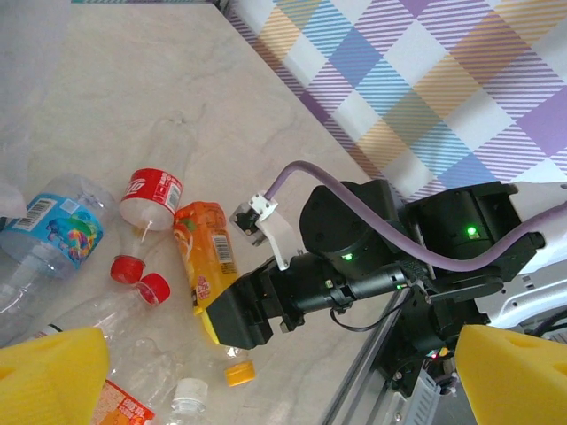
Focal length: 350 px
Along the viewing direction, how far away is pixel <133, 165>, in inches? About 18.1 in from the camera.
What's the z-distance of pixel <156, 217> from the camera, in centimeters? I'd estimate 38.9 cm.
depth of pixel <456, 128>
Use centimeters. It's roughly 68.2 cm from the lens.
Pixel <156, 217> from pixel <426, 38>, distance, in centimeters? Around 59.0 cm, point to point.
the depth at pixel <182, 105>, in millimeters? That's 565 mm.
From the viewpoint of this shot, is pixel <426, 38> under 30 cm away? No
